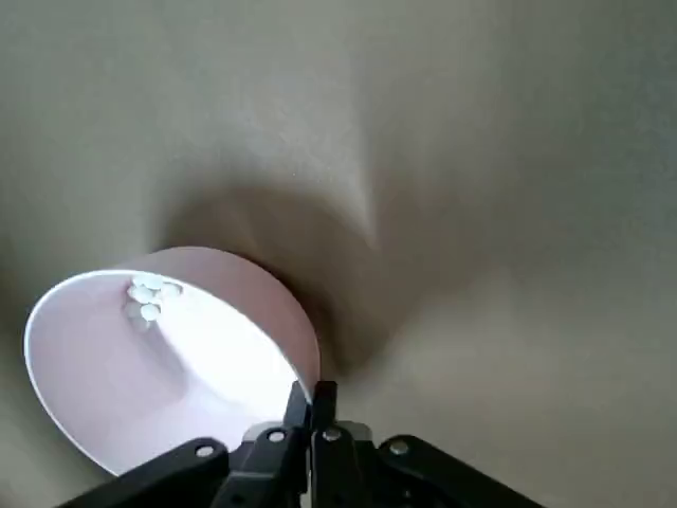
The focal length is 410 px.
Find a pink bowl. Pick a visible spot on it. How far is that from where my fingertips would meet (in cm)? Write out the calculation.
Where the fingertips would meet: pixel (317, 399), depth: about 15.6 cm
Pink bowl: pixel (213, 370), depth: about 20.2 cm
Forward = object depth - fingertip depth = 20.2 - 15.6 = 4.6 cm
Right of the fingertips: about -5.4 cm
Down from the fingertips: about 0.2 cm
Total distance = sqrt(forward^2 + right^2 + down^2) = sqrt(4.6^2 + (-5.4)^2 + 0.2^2) = 7.1 cm
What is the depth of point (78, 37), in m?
0.15
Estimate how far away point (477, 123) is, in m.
0.12
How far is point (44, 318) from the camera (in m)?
0.14
